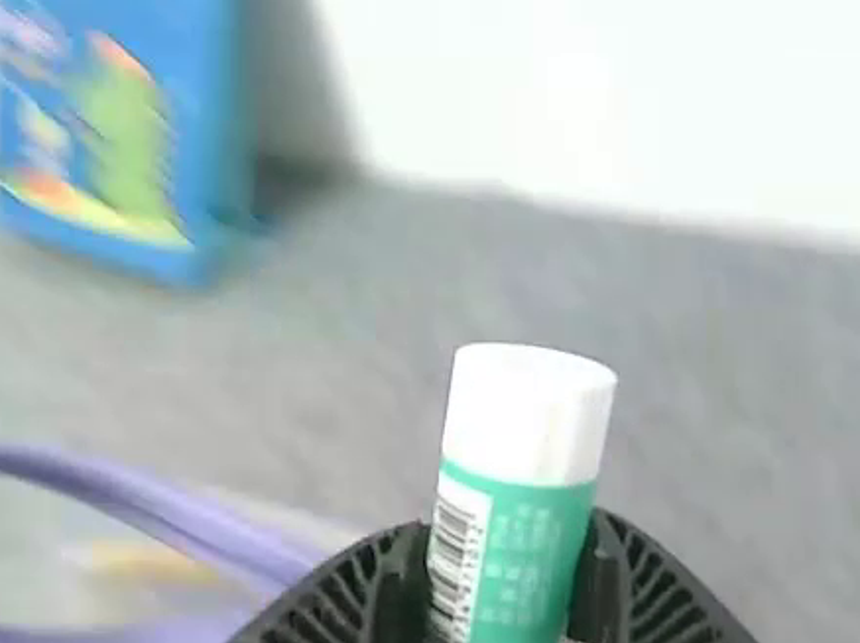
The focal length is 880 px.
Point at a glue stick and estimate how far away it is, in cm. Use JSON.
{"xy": [516, 490], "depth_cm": 11.9}
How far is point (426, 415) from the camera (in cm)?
44.7
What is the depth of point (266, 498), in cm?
41.9
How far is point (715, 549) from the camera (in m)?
0.367
